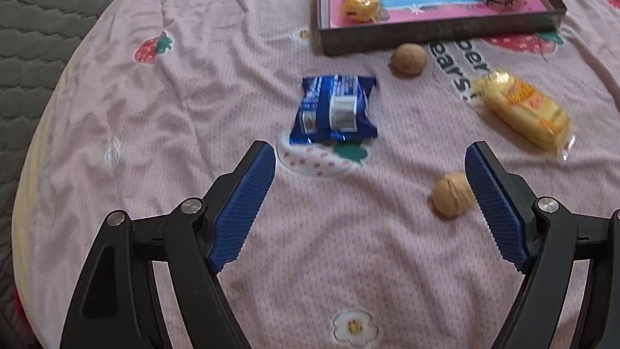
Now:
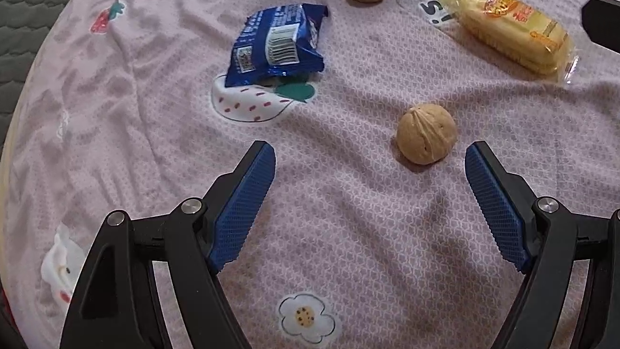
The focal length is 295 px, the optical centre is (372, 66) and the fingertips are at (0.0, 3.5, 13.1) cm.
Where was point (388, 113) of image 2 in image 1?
[425, 175]
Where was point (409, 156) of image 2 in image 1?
[441, 210]
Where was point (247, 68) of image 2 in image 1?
[310, 129]
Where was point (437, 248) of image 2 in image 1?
[458, 276]
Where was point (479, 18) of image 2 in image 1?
[501, 103]
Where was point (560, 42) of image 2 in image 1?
[562, 127]
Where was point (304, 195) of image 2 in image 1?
[360, 236]
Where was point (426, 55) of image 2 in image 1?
[457, 129]
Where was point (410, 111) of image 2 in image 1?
[445, 179]
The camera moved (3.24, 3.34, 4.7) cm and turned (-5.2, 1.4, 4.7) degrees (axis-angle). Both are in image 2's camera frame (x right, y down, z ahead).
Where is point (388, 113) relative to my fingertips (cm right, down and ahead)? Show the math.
Same point in image 1: (425, 175)
Lens distortion: too large to triangulate
Depth by eye ≈ 17.3 cm
Right of the camera = (x − centre x) × depth / focal length = (388 − 372) × 17.3 / 295 = 0.9 cm
Down from the camera = (y − centre y) × depth / focal length = (113 − 66) × 17.3 / 295 = 2.8 cm
Offset = (right, down, depth) − fingertips = (0.9, 2.8, 17.3) − (0.0, 3.5, 13.1) = (0.9, -0.7, 4.2) cm
Would closing now pinch that exact spot? no
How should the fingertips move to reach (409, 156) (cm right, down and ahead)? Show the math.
Same point in image 1: (441, 210)
Lens distortion: too large to triangulate
Depth by eye ≈ 14.8 cm
Right of the camera ≈ 1.9 cm
Down from the camera ≈ 4.7 cm
Offset = (right, down, depth) − fingertips = (1.9, 4.7, 14.8) − (0.0, 3.5, 13.1) = (1.9, 1.2, 1.7) cm
Would closing now pinch that exact spot? maybe
